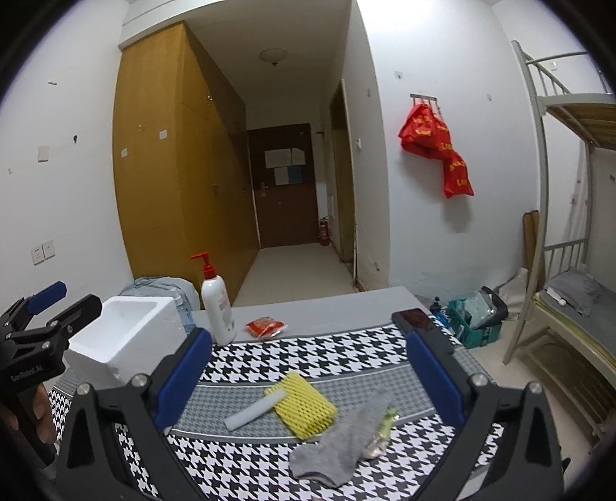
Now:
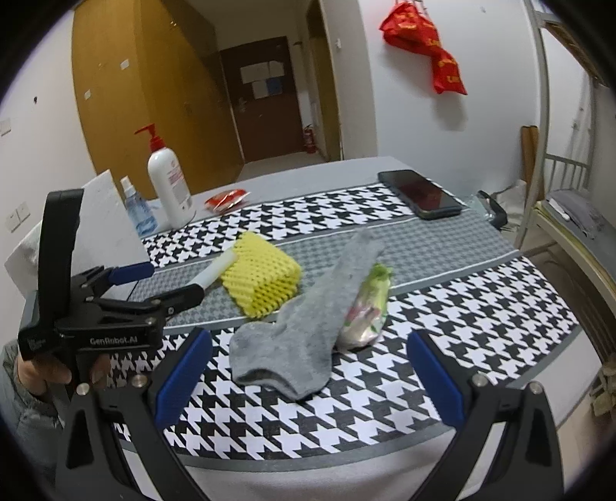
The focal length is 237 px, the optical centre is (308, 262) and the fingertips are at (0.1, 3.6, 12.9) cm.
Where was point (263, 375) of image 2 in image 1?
[313, 474]
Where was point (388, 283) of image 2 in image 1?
[392, 419]
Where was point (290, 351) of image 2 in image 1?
[330, 461]
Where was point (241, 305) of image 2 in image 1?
[293, 430]
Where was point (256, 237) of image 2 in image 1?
[298, 376]
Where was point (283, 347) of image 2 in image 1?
[325, 459]
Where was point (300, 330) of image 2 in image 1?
[335, 449]
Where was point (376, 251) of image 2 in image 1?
[387, 402]
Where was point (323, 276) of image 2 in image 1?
[349, 412]
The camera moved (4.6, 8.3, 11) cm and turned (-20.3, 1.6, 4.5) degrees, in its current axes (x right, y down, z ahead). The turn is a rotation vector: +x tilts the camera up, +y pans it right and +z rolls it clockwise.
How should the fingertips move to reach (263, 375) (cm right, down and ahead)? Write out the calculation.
Match in image 1: (313, 474)
Lens distortion: too large to triangulate
Estimated depth ≈ 14.9 cm
Right of the camera ≈ -3.1 cm
Down from the camera ≈ 7.8 cm
From the fingertips = (right, down, depth) - fingertips = (-3.1, 7.8, 14.9) - (0.1, 3.6, 12.9) = (-3.2, 4.2, 2.0) cm
Between the fingers? no
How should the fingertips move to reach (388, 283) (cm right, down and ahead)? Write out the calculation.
Match in image 1: (392, 419)
Lens distortion: too large to triangulate
Estimated depth ≈ 19.5 cm
Right of the camera ≈ 6.9 cm
Down from the camera ≈ 1.8 cm
From the fingertips = (right, down, depth) - fingertips = (6.9, 1.8, 19.5) - (0.1, 3.6, 12.9) = (6.8, -1.8, 6.6) cm
Between the fingers? no
